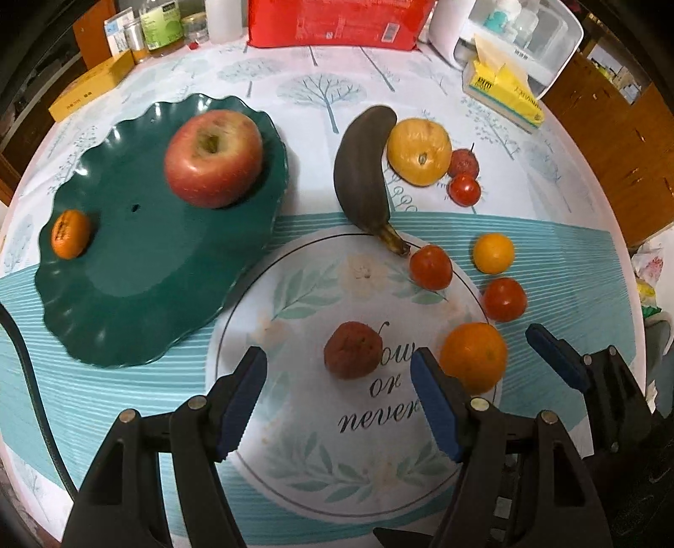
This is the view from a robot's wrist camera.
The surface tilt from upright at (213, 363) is 90 degrees.
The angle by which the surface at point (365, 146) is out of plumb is 79 degrees.
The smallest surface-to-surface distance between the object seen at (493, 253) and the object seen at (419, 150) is 5.4 cm.
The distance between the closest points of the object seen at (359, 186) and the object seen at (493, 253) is 5.2 cm.
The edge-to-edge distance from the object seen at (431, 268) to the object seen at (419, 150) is 5.8 cm.
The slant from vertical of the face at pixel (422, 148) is 27 degrees.
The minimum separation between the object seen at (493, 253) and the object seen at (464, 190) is 3.5 cm.
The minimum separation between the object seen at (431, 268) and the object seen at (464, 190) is 6.6 cm.
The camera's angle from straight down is 21 degrees.
